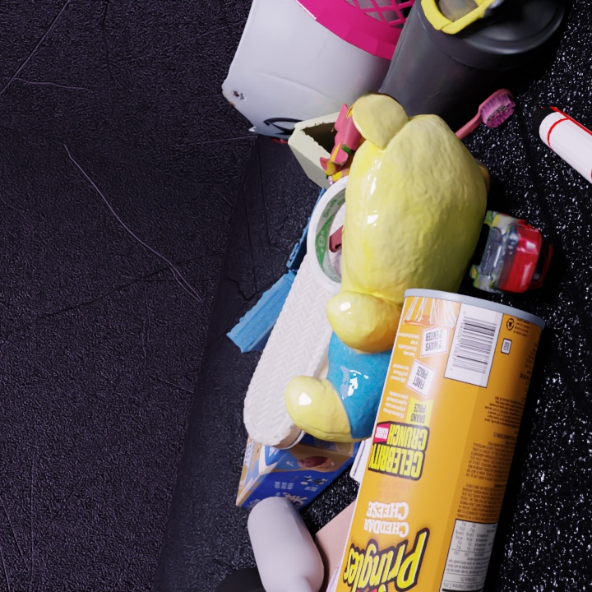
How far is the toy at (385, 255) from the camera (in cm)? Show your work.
Opposite edges: (427, 115), (352, 444)
Physical span ≈ 21.4 cm
Apparent span = √((427 − 352)² + (444 − 115)²) = 337 px
Focal length ≈ 750 px
Distance from the camera = focal length × physical span ÷ apparent span = 750 × 21.4 ÷ 337 = 47.6 cm
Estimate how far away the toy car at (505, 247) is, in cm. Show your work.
Opposite edges: (517, 218), (495, 293)
Physical span ≈ 4.4 cm
Apparent span = √((517 − 495)² + (293 − 218)²) = 78 px
Distance from the camera = focal length × physical span ÷ apparent span = 750 × 4.4 ÷ 78 = 42.3 cm
